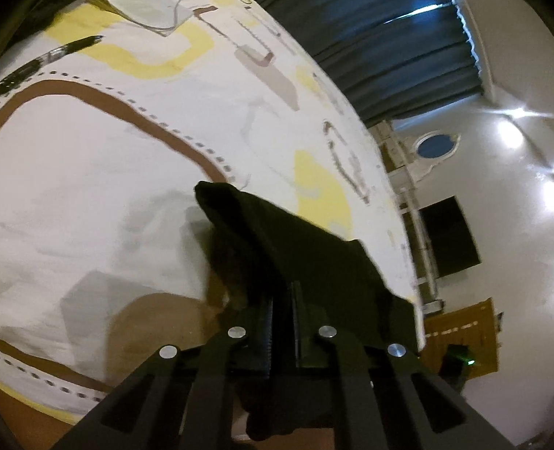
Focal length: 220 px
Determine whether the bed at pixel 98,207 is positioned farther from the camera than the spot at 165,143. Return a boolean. False
